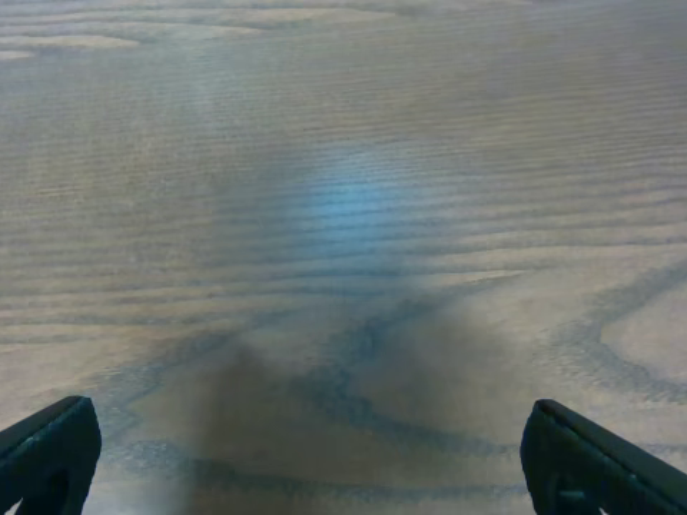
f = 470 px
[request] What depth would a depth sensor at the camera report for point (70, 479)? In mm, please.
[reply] 82 millimeters
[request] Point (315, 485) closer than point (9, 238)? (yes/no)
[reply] Yes
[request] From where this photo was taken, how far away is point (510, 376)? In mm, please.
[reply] 196 millimeters
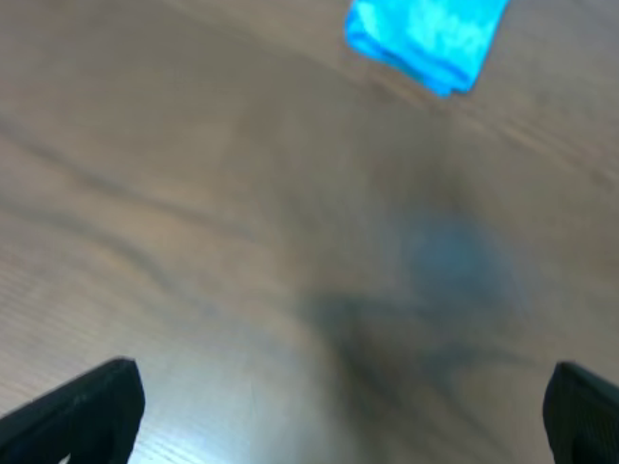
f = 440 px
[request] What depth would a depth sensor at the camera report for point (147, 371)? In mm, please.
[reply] 306 millimeters
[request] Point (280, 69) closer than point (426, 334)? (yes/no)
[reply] No
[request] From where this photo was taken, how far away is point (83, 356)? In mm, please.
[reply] 308 millimeters
